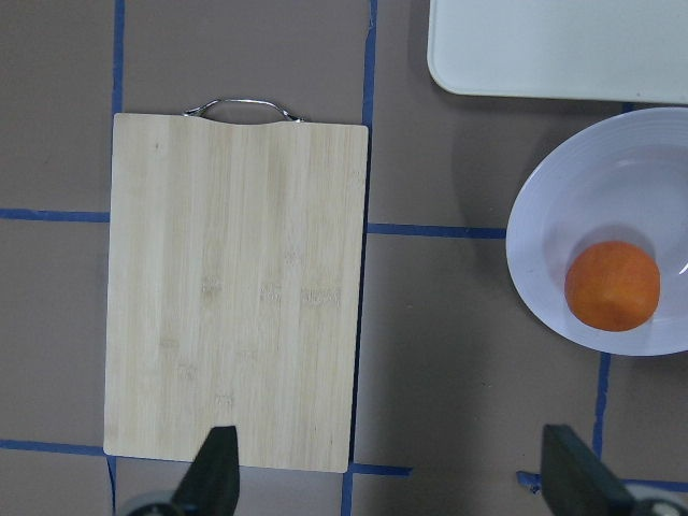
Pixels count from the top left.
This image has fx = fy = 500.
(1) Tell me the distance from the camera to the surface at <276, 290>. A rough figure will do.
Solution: Around 463mm.
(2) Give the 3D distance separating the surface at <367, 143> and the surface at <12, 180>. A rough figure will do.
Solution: Roughly 344mm.
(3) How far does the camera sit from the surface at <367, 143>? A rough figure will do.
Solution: Approximately 453mm.
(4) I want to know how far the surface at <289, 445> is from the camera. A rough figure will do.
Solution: 473mm from the camera.
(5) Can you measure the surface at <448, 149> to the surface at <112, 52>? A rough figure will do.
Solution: Just about 329mm.
